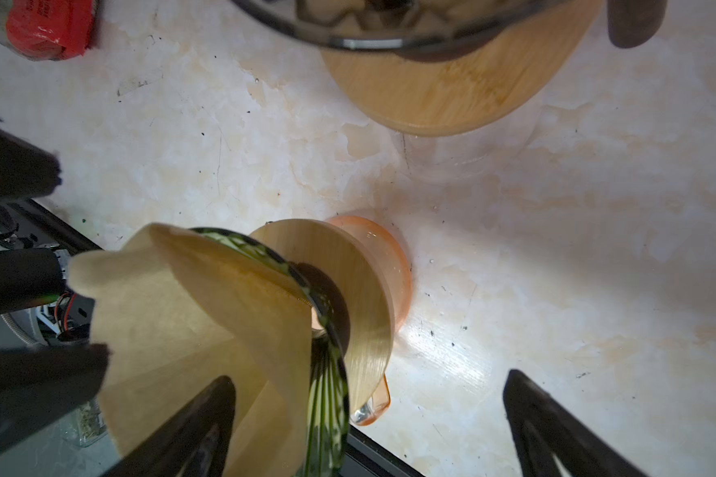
Question: Do you need to move left to be aligned with the brown handle? Answer in JSON.
Answer: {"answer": false}

Question: how far forward must the claw go to be level with the brown handle
Report lengths in inches. Answer in JSON.
Answer: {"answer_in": 3.8}

Question: Looking through the gripper camera, what's the vertical distance between the gripper's aim line and the brown handle? Report lengths in inches. Answer in JSON. Positive means up.
Answer: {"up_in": 4.5}

